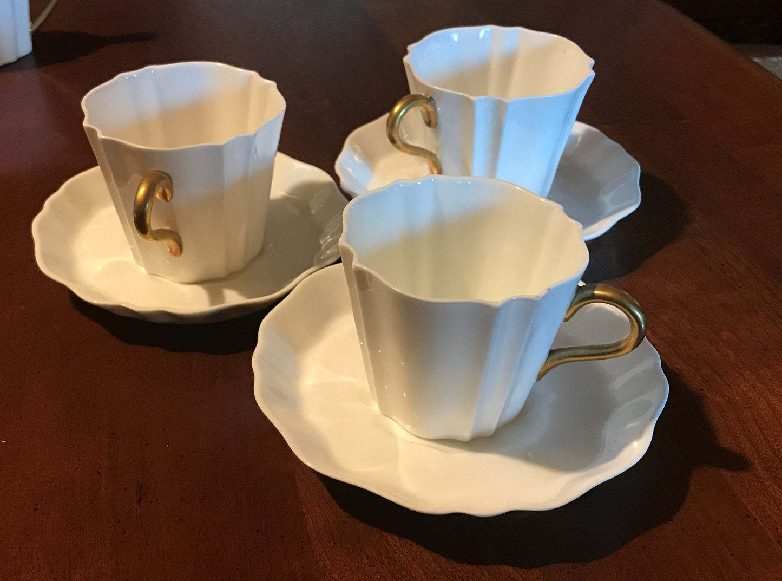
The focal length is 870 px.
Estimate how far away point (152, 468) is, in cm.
26.0
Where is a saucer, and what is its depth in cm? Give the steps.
Location: (453, 471)
Endpoints: (256, 387), (650, 440)
Size in the image = √((650 − 256)² + (440 − 387)²) = 398 px
True size ≈ 12.2 cm
Depth = focal length × true size ÷ size in the image = 870 × 12.2 ÷ 398 = 26.7 cm
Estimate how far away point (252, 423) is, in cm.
27.5
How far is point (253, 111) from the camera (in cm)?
34.7
